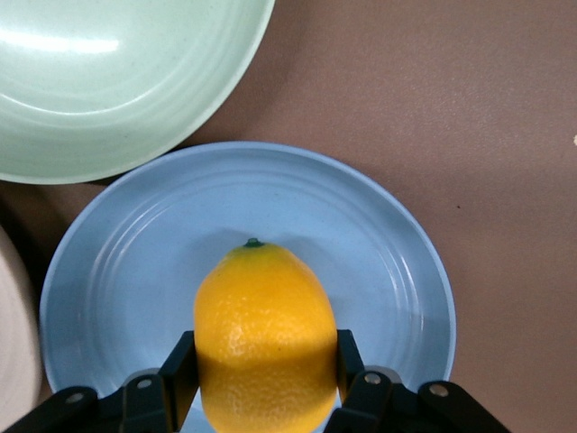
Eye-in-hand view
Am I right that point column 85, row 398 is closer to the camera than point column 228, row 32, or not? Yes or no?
yes
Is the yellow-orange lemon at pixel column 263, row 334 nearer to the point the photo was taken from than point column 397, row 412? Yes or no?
no
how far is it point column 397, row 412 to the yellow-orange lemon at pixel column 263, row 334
0.050 meters
